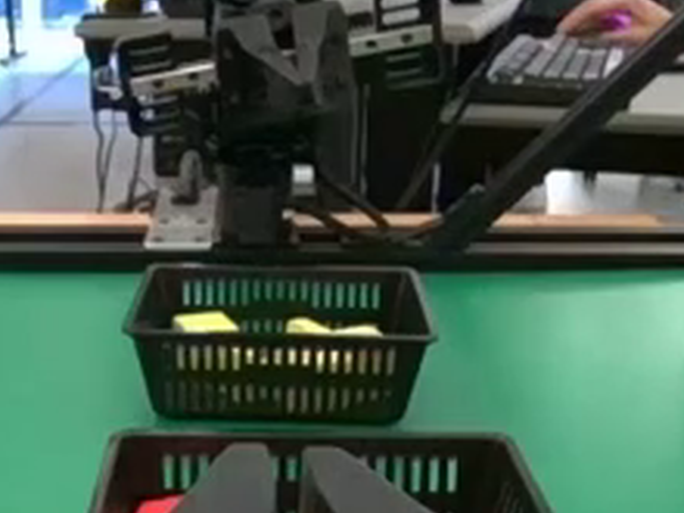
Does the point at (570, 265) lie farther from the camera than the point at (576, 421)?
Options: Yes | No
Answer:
Yes
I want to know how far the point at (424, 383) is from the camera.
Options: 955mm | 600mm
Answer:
600mm
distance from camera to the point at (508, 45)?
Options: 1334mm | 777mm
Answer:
1334mm
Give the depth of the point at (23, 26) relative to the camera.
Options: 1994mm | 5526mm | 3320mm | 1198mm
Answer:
5526mm
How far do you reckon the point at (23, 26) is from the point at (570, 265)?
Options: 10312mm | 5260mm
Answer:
5260mm
